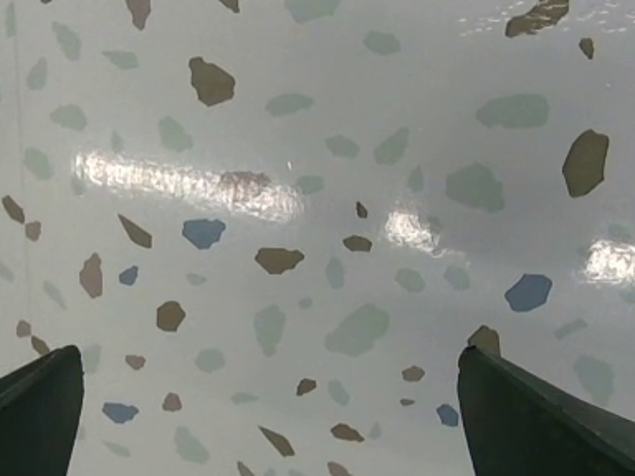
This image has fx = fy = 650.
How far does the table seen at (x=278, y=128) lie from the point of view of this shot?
233 mm.

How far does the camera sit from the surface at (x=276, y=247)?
245 mm.

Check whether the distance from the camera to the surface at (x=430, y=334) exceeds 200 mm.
Yes.

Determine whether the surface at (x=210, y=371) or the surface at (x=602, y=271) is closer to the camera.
The surface at (x=602, y=271).

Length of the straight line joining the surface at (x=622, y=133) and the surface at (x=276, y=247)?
120 mm.

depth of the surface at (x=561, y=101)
205 mm.

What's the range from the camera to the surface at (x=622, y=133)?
202 mm.

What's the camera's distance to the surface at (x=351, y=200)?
232 mm.

